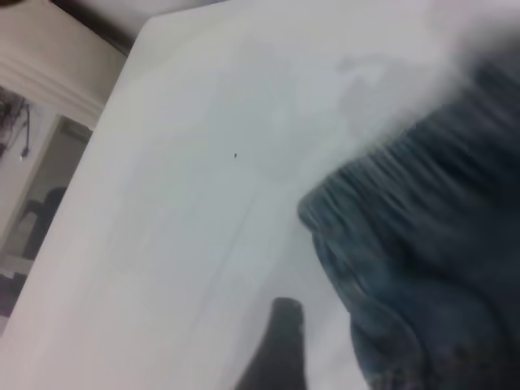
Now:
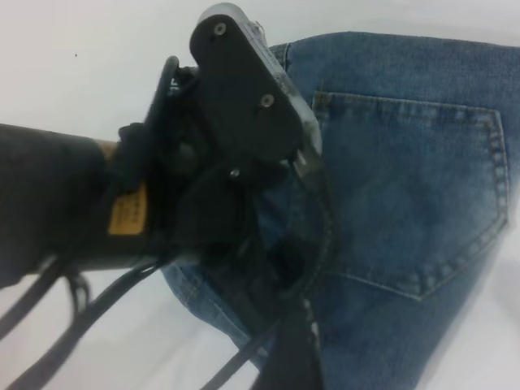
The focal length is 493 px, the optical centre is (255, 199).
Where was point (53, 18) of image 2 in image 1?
[198, 115]
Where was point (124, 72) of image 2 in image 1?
[275, 169]
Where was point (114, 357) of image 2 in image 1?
out of view
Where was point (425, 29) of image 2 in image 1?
out of view
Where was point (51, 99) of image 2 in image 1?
[184, 204]
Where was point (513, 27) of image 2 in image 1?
out of view
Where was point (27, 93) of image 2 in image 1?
[159, 198]
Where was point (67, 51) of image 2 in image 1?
[210, 149]
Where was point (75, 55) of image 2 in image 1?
[218, 153]
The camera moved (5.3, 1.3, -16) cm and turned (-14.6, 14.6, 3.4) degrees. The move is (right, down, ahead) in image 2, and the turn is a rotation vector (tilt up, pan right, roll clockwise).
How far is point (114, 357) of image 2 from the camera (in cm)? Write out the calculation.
Match in image 1: out of view, so can't triangulate
Depth by eye ≈ 49.6 cm
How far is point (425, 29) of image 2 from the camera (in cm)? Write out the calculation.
Match in image 1: out of view, so can't triangulate
Depth by eye ≈ 35.9 cm
